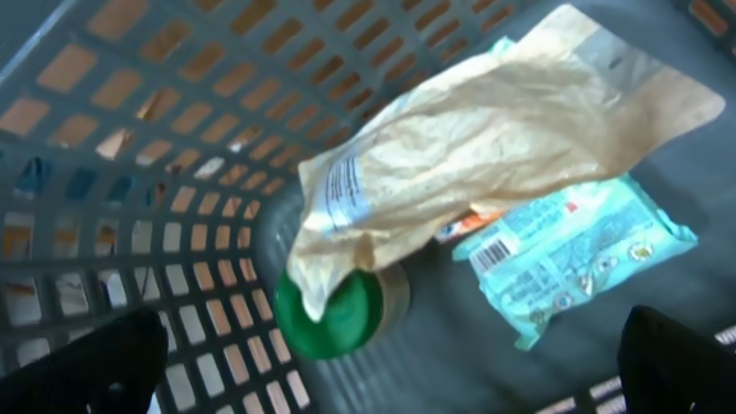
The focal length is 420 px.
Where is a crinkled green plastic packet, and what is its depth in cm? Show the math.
Position in the image: (587, 235)
Endpoints: (488, 299), (650, 199)
Size in pixels = √((650 − 488)² + (299 − 199)²) = 190 px
Physical size ≈ 11.3 cm
Depth = focal length × physical size ÷ size in pixels = 420 × 11.3 ÷ 190 = 25.0 cm
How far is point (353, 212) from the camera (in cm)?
24.6
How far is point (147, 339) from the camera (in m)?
0.09
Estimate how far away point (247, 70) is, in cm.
22.8
